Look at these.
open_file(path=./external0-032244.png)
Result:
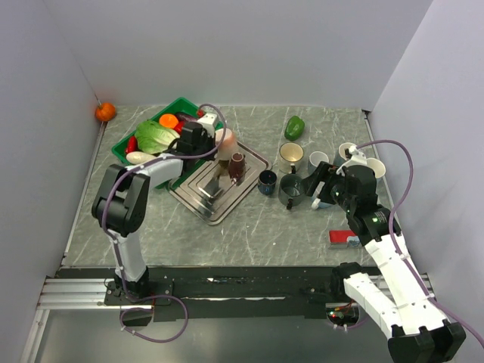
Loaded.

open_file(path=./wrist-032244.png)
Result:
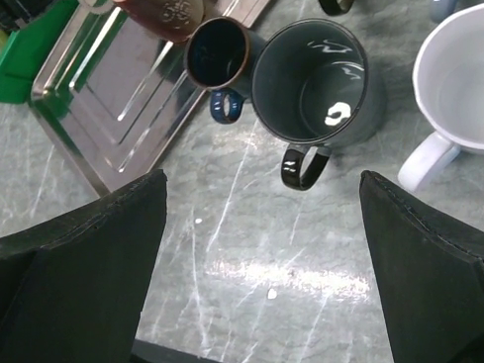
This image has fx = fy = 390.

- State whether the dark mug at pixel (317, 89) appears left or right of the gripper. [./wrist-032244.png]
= right
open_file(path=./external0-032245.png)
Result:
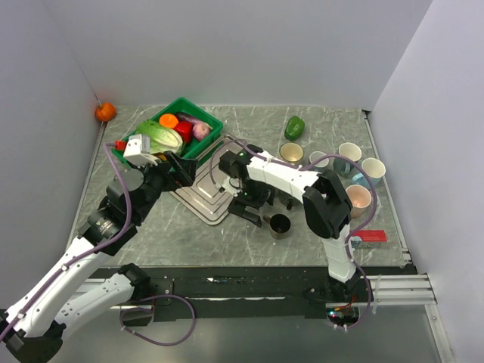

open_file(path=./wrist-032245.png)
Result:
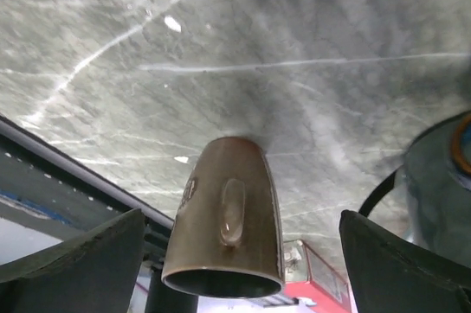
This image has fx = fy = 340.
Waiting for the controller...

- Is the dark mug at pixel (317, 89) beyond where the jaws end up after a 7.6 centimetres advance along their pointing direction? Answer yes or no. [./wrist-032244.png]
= yes
